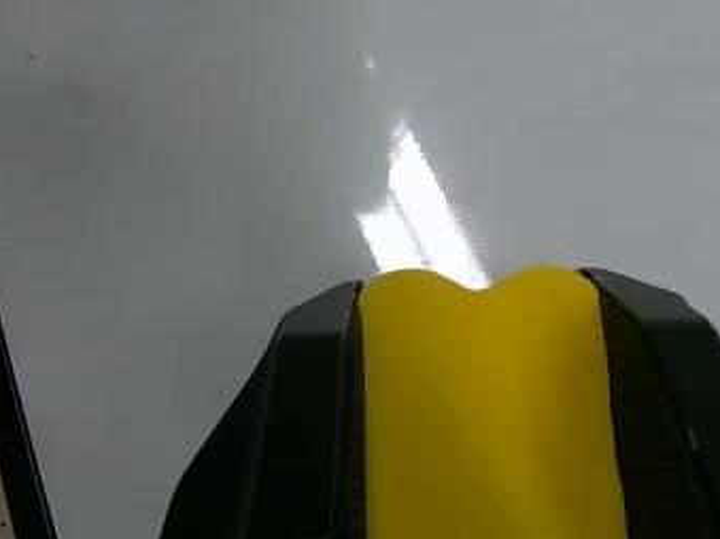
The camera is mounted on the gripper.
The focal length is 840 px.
Comparing point x=215, y=438 with point x=71, y=402, the nearer to the camera is point x=215, y=438.
The depth at the eraser @ x=504, y=516 is 7.7 cm.
Of the two, point x=302, y=217 and point x=481, y=319, the farther is point x=302, y=217.
